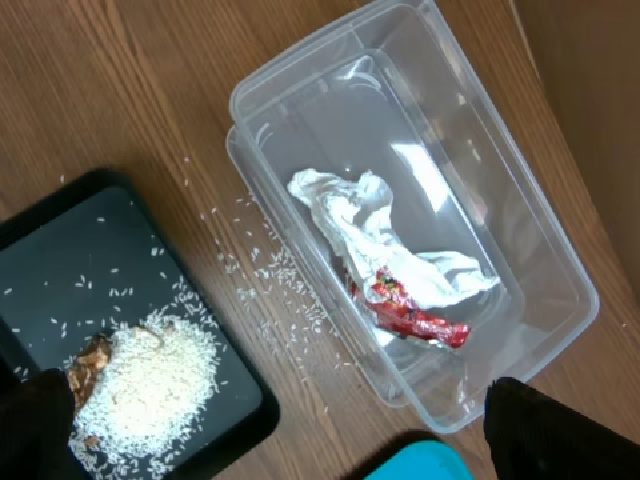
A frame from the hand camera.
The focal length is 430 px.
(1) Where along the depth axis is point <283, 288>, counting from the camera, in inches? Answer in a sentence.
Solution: The camera is 16.5 inches from point <283, 288>.
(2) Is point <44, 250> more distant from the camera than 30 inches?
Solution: no
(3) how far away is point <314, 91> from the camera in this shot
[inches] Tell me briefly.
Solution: Somewhere near 16.7 inches.
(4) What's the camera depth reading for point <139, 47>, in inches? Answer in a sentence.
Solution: Its depth is about 15.1 inches.
